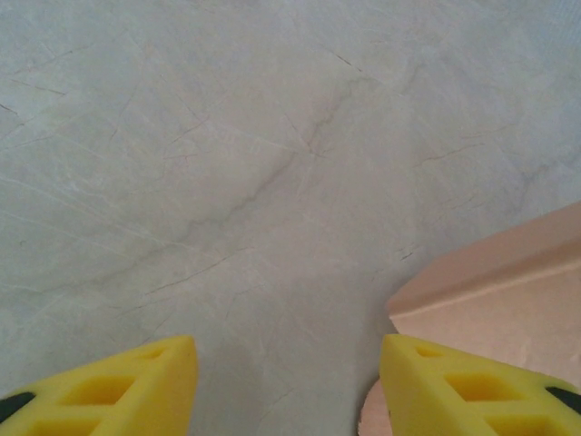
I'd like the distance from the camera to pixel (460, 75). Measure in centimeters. It's about 25.2 centimeters away.
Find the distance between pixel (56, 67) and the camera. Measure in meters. It's about 0.133 meters away.
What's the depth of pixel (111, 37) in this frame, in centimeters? 14.6 centimeters or so.
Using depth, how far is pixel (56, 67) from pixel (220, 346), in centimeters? ~12.1 centimeters
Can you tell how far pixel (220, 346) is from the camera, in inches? The depth is 5.1 inches.
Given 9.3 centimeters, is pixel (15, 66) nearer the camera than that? No
